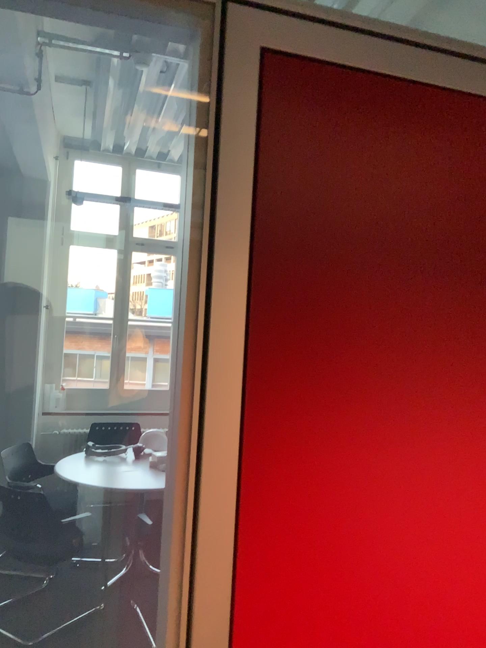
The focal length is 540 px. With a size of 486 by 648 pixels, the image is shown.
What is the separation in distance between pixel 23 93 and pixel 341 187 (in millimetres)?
2919

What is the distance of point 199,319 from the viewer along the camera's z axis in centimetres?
69

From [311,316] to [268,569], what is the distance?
13.5 inches

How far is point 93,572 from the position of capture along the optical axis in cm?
365

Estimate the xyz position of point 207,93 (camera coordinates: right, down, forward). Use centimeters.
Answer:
(-5, -29, 70)

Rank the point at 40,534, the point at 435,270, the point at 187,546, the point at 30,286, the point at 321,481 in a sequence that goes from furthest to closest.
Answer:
the point at 30,286, the point at 40,534, the point at 435,270, the point at 321,481, the point at 187,546

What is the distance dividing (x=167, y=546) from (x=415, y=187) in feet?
2.01

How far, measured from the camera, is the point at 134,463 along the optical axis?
3.91 meters

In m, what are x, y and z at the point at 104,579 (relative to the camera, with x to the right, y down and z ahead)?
(-0.92, 1.75, 3.58)

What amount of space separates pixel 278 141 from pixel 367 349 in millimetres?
313

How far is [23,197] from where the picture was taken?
15.4ft

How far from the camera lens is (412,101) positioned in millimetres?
792

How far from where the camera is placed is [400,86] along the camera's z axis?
2.58 feet

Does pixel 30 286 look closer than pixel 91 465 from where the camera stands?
No

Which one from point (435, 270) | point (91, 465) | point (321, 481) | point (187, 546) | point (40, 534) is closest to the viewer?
point (187, 546)

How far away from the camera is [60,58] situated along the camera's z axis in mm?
3447

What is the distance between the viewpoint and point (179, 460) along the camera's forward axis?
70 cm

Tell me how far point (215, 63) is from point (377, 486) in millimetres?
622

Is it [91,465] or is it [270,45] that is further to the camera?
[91,465]

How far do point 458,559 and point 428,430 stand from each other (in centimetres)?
20

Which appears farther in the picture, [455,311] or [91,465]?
[91,465]

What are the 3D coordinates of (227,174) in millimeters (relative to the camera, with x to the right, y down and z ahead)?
(-19, -186, 702)

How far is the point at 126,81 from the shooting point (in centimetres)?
377
